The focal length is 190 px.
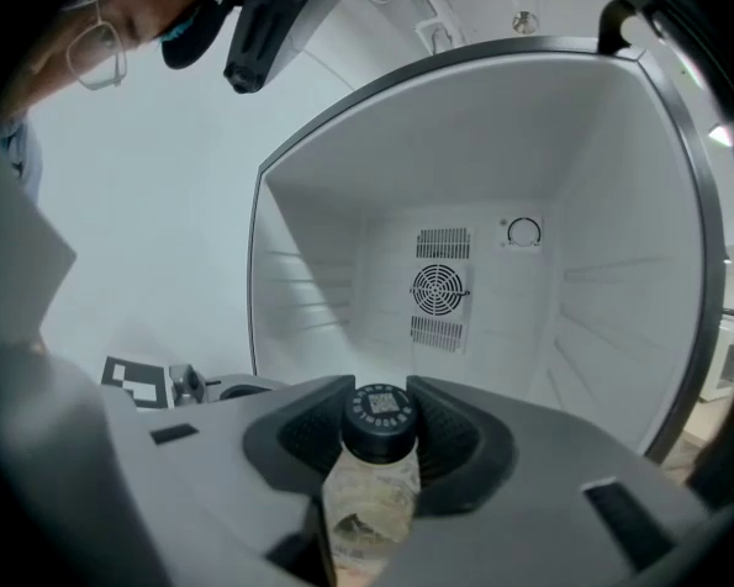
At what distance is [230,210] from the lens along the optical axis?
0.407 metres

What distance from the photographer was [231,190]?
1.308ft

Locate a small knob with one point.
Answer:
(521, 232)

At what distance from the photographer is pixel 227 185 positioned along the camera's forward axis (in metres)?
0.390

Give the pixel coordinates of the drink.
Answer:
(371,495)

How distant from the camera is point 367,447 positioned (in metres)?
0.076

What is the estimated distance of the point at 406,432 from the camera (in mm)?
77

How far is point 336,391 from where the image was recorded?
85 millimetres

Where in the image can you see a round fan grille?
(438,291)

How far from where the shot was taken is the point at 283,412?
0.208ft
